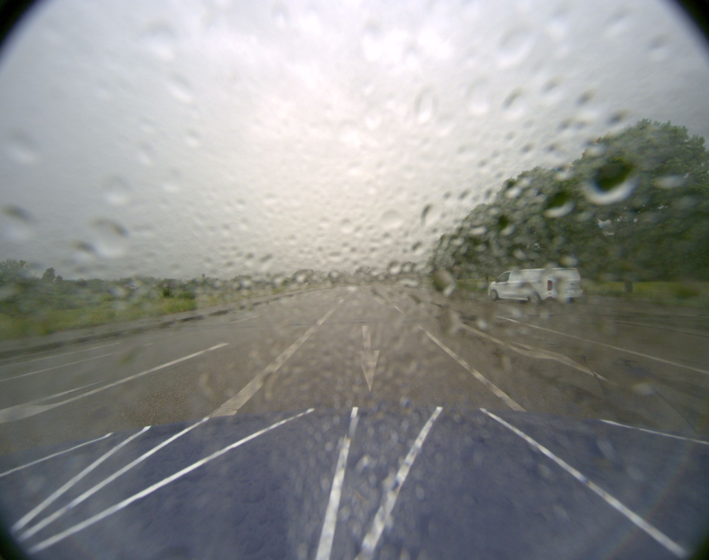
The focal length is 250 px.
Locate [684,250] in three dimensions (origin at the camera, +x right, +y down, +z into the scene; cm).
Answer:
(4921, -488, 3726)

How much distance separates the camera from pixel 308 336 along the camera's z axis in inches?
297

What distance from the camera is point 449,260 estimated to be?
52.6 m

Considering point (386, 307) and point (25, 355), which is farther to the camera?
point (386, 307)

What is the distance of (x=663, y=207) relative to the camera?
43.6ft

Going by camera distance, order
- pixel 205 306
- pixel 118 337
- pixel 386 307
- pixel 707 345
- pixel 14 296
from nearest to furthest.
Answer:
pixel 707 345, pixel 118 337, pixel 386 307, pixel 205 306, pixel 14 296

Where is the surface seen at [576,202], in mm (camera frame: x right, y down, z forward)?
(14170, -5145, 16004)

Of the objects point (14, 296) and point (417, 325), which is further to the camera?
point (14, 296)

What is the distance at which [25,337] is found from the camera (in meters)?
8.44

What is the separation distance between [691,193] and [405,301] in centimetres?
1578

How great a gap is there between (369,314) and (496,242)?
20.5 meters

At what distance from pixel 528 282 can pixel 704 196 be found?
9777 millimetres

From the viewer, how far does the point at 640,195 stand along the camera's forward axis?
45.2ft

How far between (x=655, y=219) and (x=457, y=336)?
18854mm

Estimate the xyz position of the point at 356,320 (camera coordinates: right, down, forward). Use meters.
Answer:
(0.00, 1.55, 10.18)

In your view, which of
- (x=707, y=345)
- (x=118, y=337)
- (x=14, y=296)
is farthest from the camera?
(x=14, y=296)

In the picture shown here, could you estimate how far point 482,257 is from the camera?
1417 inches

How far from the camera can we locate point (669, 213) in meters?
13.8

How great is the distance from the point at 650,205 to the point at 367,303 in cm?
1715

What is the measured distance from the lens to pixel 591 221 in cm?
1548

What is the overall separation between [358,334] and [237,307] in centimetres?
1175

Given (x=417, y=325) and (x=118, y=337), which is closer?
(x=417, y=325)

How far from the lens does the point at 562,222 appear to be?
17042mm
